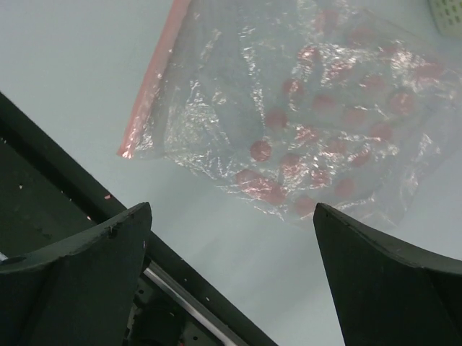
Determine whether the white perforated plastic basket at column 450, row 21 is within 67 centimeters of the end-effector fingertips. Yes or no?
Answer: Yes
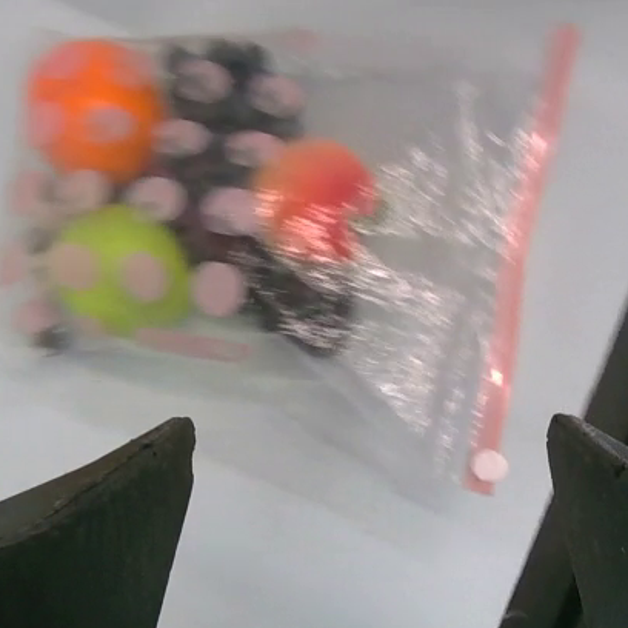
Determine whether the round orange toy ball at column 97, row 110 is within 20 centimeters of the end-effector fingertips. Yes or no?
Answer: No
